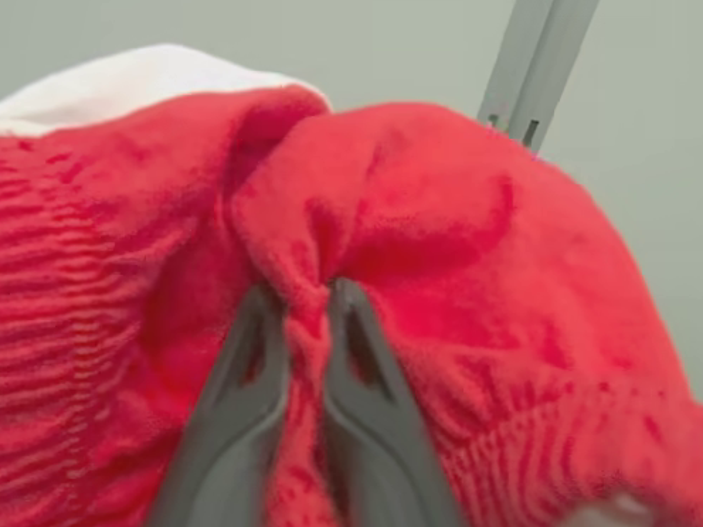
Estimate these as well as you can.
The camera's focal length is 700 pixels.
1. Estimate the camera's range to the spot at 376,455. Answer in inches.
Close to 2.9 inches.
2. what is distance of the spot at 559,14 to the camera
Answer in inches.
It's roughly 23.1 inches from the lens.
3. How far is it from the spot at 682,155 over to the spot at 559,14 in inches?
It's about 7.4 inches.
4. How much distance separates the camera from the spot at 159,14 in inches?
Depth: 20.4 inches.
5. please estimate depth for the spot at 452,318
Answer in inches.
Looks like 4.3 inches.
